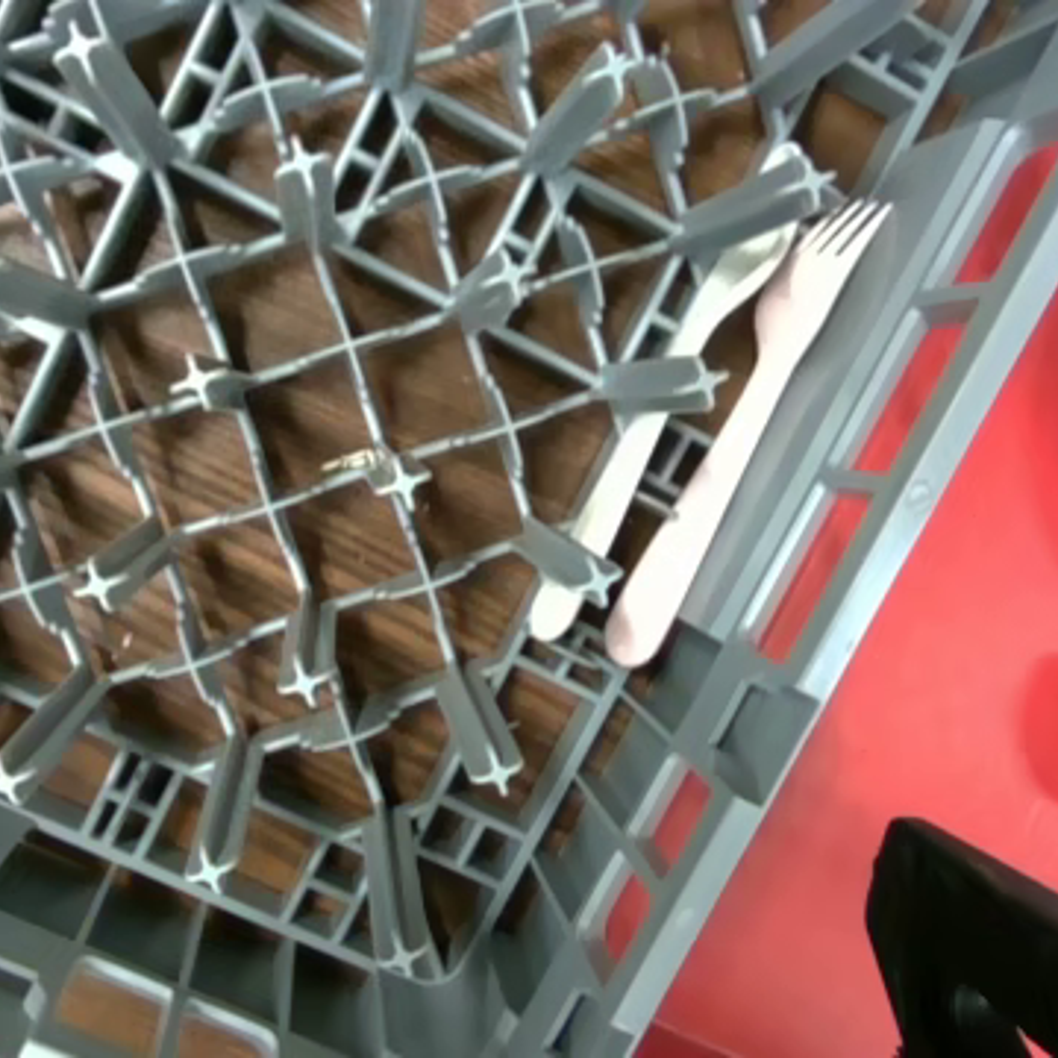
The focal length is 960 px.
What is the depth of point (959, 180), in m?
0.26
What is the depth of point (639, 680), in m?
0.31
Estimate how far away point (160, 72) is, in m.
0.28
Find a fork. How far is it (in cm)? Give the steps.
Location: (803, 295)
Edges: (614, 657), (853, 201)
Size in pixels = √((853 − 614)² + (657 − 201)²) = 515 px
Actual size ≈ 15.7 cm
Distance = focal length × actual size ÷ size in pixels = 960 × 15.7 ÷ 515 = 29.3 cm
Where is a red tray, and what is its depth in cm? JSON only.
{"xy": [1012, 615], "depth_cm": 33.3}
